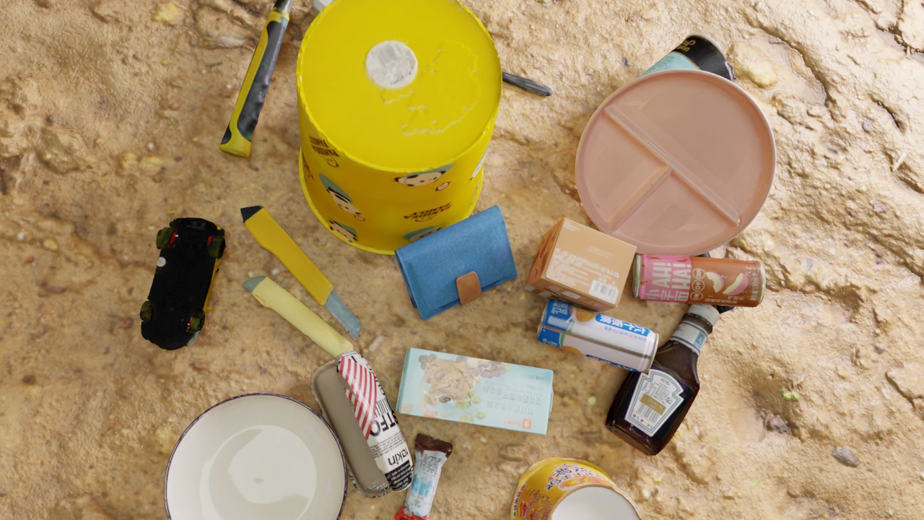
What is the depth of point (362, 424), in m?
0.703
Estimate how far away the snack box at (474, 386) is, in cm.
76.6
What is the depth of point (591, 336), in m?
0.754
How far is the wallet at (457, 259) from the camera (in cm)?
77.3
